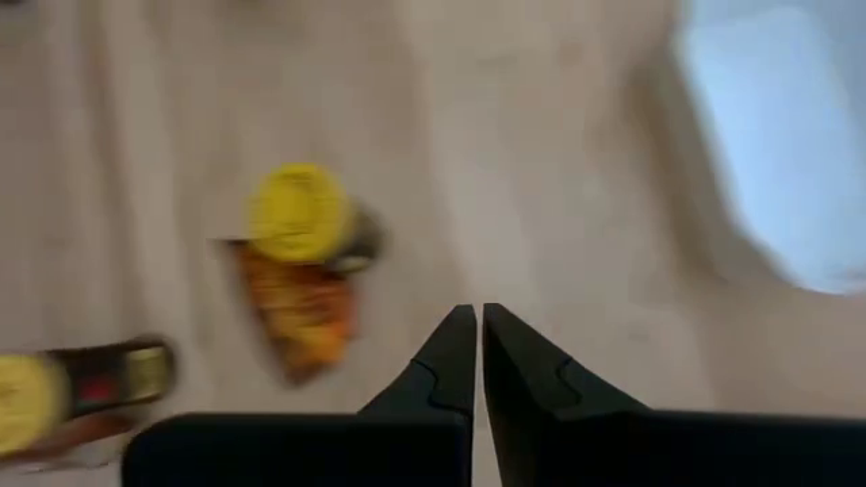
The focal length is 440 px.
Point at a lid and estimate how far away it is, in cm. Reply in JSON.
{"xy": [302, 218], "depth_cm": 20.6}
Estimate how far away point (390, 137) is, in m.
0.320
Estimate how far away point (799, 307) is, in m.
0.284
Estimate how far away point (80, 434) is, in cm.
25.5
